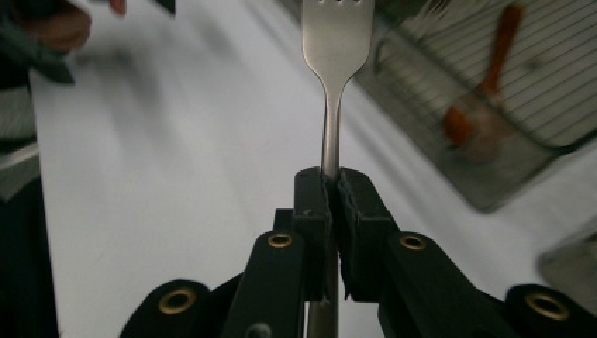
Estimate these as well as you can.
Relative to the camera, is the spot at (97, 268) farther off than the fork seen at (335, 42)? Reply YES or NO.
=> YES.
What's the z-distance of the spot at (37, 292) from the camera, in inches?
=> About 10.4 inches.
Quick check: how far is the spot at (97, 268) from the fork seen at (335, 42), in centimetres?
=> About 20.6 centimetres.
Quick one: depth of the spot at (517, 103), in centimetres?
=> About 22.9 centimetres.
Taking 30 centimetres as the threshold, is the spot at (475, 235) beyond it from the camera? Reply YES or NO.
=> NO.
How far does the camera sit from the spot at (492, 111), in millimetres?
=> About 142 millimetres.
